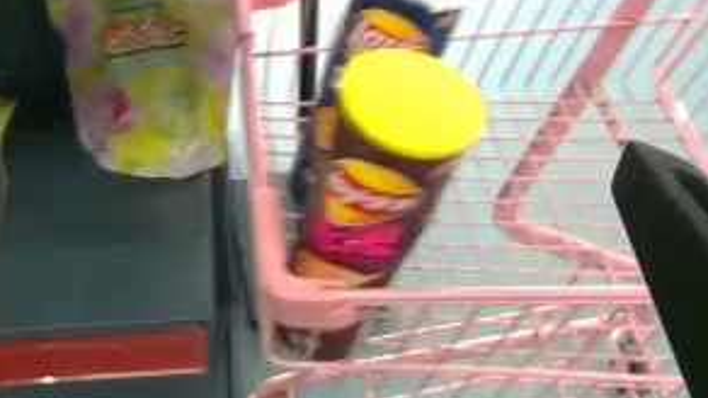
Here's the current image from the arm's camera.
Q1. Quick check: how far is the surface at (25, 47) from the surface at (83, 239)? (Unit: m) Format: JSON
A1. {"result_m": 0.210}

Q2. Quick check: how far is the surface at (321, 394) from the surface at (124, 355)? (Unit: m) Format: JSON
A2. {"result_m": 0.553}

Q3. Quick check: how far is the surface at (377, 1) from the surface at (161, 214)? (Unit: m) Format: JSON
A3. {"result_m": 0.330}

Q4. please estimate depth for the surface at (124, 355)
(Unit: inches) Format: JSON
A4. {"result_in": 25.1}

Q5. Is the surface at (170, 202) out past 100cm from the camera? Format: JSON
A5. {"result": false}

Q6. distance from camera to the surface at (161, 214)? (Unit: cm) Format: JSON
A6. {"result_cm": 70.4}

